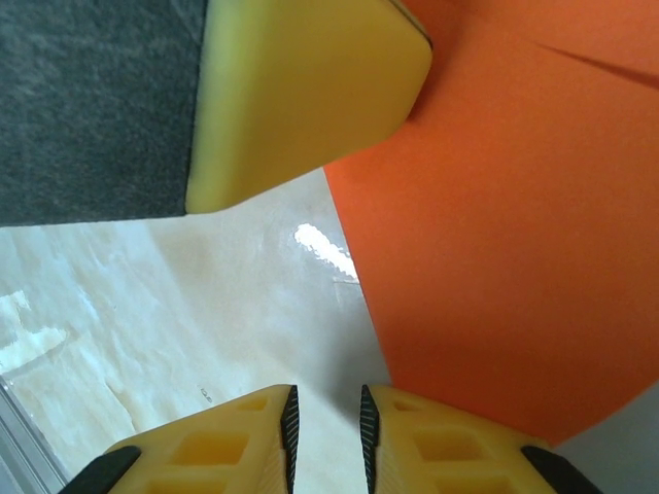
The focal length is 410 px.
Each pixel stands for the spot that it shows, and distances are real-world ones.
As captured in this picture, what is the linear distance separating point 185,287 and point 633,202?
0.360 ft

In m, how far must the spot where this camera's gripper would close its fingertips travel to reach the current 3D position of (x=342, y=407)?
0.006

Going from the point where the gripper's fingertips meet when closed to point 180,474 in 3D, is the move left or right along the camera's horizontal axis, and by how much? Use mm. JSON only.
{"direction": "left", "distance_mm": 22}

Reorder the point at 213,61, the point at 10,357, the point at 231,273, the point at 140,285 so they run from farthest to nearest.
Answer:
1. the point at 10,357
2. the point at 140,285
3. the point at 231,273
4. the point at 213,61

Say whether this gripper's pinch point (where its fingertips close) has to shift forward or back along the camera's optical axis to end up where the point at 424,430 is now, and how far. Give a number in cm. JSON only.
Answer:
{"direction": "back", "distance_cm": 2.2}

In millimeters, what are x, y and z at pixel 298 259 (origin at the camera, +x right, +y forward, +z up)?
(-7, 96, -2)

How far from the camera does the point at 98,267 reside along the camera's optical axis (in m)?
0.148

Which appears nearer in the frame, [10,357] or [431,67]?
[431,67]

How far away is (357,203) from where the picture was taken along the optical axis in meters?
0.084

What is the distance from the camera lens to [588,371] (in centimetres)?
6.7

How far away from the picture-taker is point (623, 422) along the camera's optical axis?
2.59 inches

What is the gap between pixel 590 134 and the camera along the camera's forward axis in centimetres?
6.0

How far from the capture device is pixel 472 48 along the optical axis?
6.7 centimetres

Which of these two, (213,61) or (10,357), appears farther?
(10,357)

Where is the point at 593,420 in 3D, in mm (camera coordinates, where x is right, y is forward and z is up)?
(45, 68, -29)

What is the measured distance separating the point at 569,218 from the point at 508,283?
1.5cm

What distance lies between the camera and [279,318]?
0.339ft

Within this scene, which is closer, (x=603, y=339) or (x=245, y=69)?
(x=245, y=69)

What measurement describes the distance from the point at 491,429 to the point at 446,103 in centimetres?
5.7

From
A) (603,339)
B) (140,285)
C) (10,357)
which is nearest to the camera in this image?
(603,339)

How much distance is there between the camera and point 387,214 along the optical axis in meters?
0.081

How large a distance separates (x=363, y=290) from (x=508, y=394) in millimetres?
34

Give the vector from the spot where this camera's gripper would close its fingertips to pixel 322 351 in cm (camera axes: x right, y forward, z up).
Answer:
(-0.2, 0.4, 1.1)

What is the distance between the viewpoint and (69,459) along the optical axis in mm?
202

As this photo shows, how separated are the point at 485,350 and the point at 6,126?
78 millimetres

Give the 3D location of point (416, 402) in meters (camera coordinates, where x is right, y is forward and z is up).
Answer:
(0.017, 0.080, -0.030)

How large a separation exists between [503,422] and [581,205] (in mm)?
42
